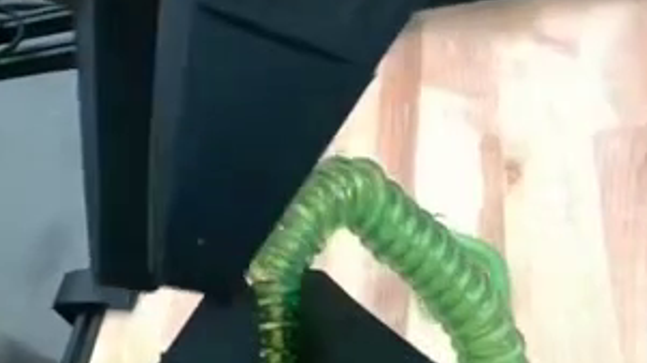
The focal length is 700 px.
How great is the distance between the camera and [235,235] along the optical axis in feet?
0.356

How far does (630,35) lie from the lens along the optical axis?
17.73 inches

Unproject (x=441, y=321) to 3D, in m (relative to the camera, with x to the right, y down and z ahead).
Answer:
(0.019, 0.024, 0.123)

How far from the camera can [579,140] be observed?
413 millimetres

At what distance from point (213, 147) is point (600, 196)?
12.78 inches

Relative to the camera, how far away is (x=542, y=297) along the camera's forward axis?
0.361m

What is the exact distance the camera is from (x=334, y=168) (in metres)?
0.112

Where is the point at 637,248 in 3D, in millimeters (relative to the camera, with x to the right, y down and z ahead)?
(149, 32, 366)

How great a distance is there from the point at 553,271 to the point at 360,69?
288mm

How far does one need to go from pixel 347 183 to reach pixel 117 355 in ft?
1.088

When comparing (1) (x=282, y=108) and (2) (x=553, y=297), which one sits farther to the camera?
(2) (x=553, y=297)

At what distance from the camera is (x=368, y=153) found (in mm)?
447

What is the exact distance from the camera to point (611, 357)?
0.336 m

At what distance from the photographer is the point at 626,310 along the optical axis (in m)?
0.348

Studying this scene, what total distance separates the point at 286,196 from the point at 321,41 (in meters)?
0.024

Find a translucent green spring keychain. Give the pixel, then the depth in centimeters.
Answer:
(413, 276), 12.0 centimeters

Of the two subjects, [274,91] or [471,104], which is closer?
[274,91]

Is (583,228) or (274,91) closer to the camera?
(274,91)
